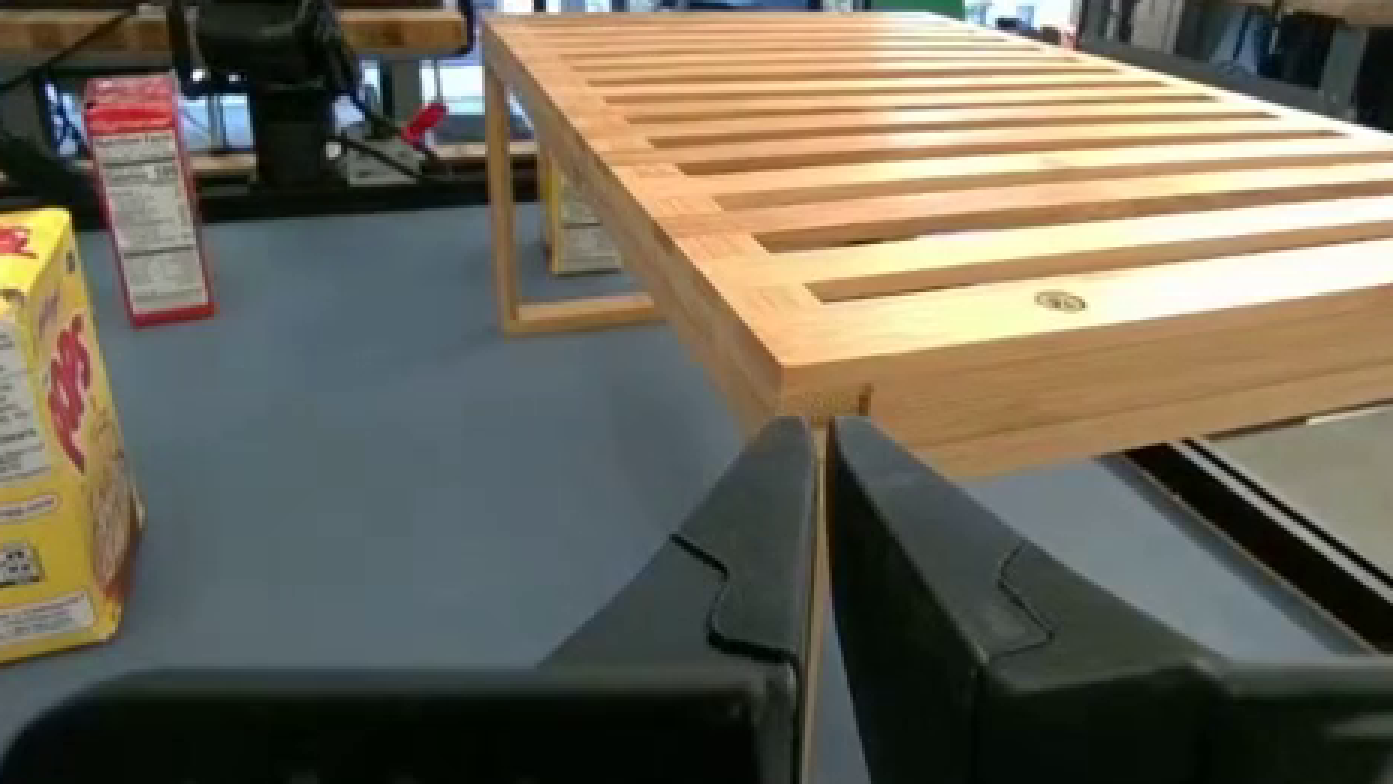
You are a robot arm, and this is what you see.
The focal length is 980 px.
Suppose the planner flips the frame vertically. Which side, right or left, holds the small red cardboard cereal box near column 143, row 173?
left
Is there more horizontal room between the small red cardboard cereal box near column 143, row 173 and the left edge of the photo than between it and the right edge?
no
